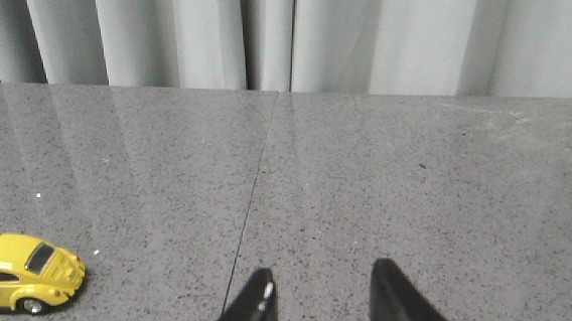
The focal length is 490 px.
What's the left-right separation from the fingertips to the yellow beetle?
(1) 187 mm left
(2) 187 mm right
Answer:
(1) 187 mm left
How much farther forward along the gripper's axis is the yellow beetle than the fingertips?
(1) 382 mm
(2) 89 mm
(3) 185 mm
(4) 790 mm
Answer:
(3) 185 mm
